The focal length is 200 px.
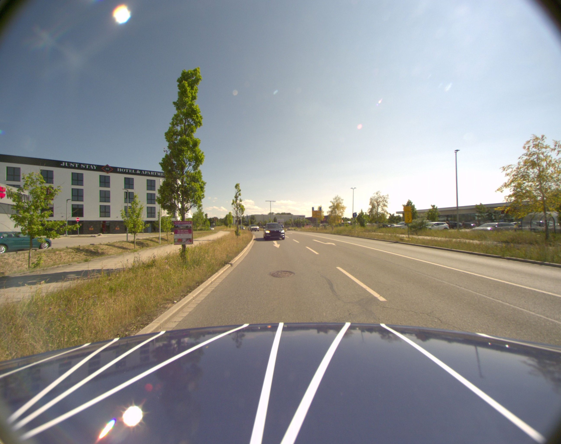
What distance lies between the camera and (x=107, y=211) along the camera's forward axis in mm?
42175

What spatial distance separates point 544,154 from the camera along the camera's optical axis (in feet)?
41.7

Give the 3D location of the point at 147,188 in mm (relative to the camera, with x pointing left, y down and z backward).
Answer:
(31087, -8354, -45832)

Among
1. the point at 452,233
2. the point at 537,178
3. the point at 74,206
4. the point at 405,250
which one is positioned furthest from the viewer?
the point at 74,206

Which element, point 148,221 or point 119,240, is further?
point 148,221

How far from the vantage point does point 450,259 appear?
28.7 feet

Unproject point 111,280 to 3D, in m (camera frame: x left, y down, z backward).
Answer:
(4.74, 1.57, -5.49)

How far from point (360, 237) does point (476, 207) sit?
56031 millimetres

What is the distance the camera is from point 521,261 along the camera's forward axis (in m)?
7.73

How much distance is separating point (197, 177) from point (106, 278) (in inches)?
165

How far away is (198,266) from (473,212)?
78.1m

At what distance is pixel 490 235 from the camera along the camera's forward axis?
15.0 m

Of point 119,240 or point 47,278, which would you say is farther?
point 119,240

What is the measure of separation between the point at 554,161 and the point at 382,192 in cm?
1810

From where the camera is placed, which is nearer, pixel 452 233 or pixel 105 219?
pixel 452 233

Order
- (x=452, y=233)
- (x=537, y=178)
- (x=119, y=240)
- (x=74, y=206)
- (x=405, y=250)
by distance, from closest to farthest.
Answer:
(x=405, y=250)
(x=537, y=178)
(x=452, y=233)
(x=119, y=240)
(x=74, y=206)

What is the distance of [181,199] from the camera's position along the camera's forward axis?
279 inches

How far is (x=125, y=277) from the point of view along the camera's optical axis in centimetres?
587

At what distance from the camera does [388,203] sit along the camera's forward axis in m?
30.4

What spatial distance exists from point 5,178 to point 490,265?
6396cm

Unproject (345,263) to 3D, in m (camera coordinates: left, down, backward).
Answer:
(-2.55, 1.57, -7.81)

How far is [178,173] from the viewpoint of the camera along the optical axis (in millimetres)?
6983

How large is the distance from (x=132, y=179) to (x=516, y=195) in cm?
5883
